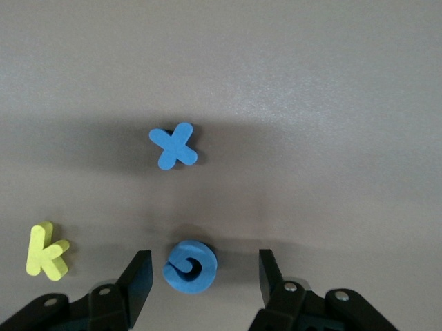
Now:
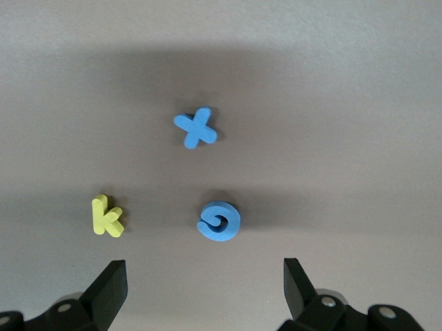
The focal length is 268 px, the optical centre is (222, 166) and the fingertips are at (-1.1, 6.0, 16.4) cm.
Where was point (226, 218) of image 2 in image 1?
[199, 263]
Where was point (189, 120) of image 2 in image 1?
[167, 135]
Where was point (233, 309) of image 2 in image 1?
out of view
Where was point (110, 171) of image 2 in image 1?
[63, 192]
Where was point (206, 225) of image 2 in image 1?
[174, 270]
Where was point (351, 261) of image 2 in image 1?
out of view
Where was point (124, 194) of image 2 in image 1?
[76, 223]
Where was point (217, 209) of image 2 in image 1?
[190, 250]
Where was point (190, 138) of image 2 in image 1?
[165, 156]
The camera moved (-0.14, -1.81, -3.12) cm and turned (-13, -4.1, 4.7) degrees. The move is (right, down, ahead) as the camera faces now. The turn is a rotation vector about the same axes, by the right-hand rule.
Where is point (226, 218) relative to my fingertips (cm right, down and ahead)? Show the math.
In image 1: (199, 263)
Lens distortion: small
With the camera's turn undone = (199, 263) rotated by (13, 4.1, -4.7) degrees = (224, 199)
Disparity in y = 199 - 218 = -19 px
Pixels from centre = 199 - 166 = 33 px
Depth = (focal length * move down - pixels from centre * move ahead) / disparity = (268 * (-1.81) - 33 * (-3.12)) / (-19) = (-485.08 - (-102.96)) / (-19) = -382.12 / (-19) = 20.1 cm
Right of the camera = (x - centre x) * depth / focal length = (226 - 222) * 20.1 / 268 = 0.3 cm
Down from the camera = (y - centre y) * depth / focal length = (218 - 166) * 20.1 / 268 = 3.9 cm
Offset = (right, down, depth) - fingertips = (0.3, 3.9, 20.1) - (-1.1, 6.0, 16.4) = (1.4, -2.1, 3.7) cm
Between the fingers? no
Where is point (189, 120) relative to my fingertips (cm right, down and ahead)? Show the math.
In image 1: (167, 135)
Lens distortion: small
With the camera's turn undone = (167, 135) rotated by (13, 4.1, -4.7) degrees = (179, 76)
Disparity in y = 76 - 120 = -44 px
Pixels from centre = 76 - 166 = -90 px
Depth = (focal length * move down - pixels from centre * move ahead) / disparity = (268 * (-1.81) - (-90) * (-3.12)) / (-44) = (-485.08 - 280.8) / (-44) = -765.88 / (-44) = 17.4 cm
Right of the camera = (x - centre x) * depth / focal length = (189 - 222) * 17.4 / 268 = -2.1 cm
Down from the camera = (y - centre y) * depth / focal length = (120 - 166) * 17.4 / 268 = -3.0 cm
Offset = (right, down, depth) - fingertips = (-2.1, -3.0, 17.4) - (-1.1, 6.0, 16.4) = (-1.0, -9.0, 1.0) cm
Between the fingers? no
